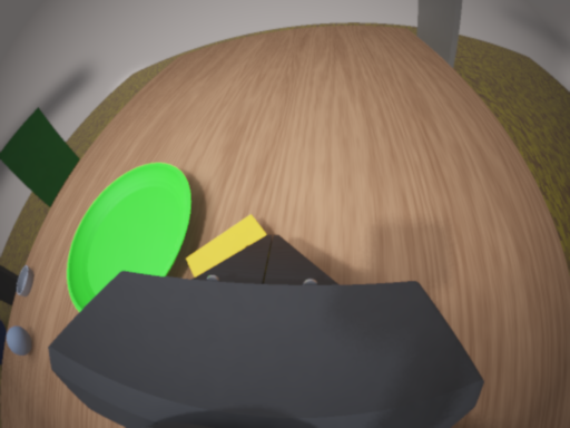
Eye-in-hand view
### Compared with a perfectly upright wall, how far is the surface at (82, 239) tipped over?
45°

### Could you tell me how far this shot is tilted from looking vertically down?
35°

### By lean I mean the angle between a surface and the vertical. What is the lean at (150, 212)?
90°

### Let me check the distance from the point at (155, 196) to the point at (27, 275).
11 inches

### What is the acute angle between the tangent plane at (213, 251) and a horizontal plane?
0°

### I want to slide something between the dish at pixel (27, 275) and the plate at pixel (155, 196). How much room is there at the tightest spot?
6 inches

